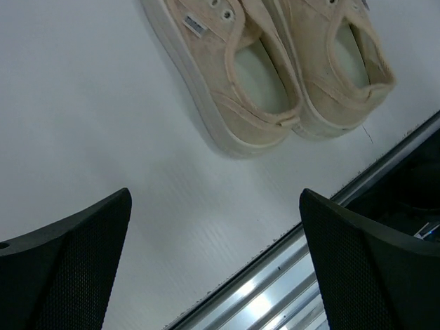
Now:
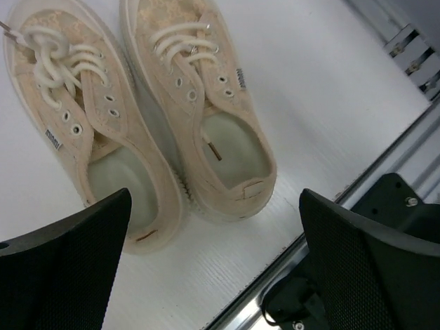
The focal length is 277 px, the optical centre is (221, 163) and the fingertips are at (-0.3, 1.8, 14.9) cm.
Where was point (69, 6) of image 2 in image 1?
out of view
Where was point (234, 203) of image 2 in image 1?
[353, 107]
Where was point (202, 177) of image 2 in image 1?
[326, 80]
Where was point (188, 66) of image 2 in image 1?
out of view
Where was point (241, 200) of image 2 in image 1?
[362, 104]
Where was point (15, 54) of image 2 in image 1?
out of view
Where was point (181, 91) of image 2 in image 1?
out of view
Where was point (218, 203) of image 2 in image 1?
[334, 109]
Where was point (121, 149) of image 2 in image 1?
[259, 43]
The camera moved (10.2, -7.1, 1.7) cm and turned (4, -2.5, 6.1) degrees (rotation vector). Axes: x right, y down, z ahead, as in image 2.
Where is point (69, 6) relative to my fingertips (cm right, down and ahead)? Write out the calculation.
In image 1: out of view, so can't triangulate
Depth by eye ~ 22.6 cm
Right of the camera ~ -12.5 cm
Down from the camera ~ -13.0 cm
From the fingertips = (right, down, depth) - fingertips = (-12.5, -13.0, 22.6) - (-0.3, 1.8, 14.9) = (-12.2, -14.8, 7.7) cm
Between the fingers? no
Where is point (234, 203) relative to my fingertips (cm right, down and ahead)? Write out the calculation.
In image 1: (353, 107)
Lens distortion: small
Corrected for the turn = (353, 107) rotated by (-4, 2.5, -6.1) degrees = (360, 111)
Parallax in x = 360 - 234 = 126 px
Pixels from centre = 360 - 221 = 139 px
Depth = (focal length * move right - pixels from centre * move ahead) / parallax = (277 * 10.2 - 139 * 1.7) / 126 = (2825.4 - 236.3) / 126 = 2589.1 / 126 = 20.5 cm
Right of the camera = (x - centre x) * depth / focal length = (234 - 221) * 20.5 / 277 = 1.0 cm
Down from the camera = (y - centre y) * depth / focal length = (203 - 163) * 20.5 / 277 = 3.0 cm
From the fingertips = (right, down, depth) - fingertips = (1.0, 3.0, 20.5) - (-0.3, 1.8, 14.9) = (1.3, 1.2, 5.6) cm
Between the fingers? no
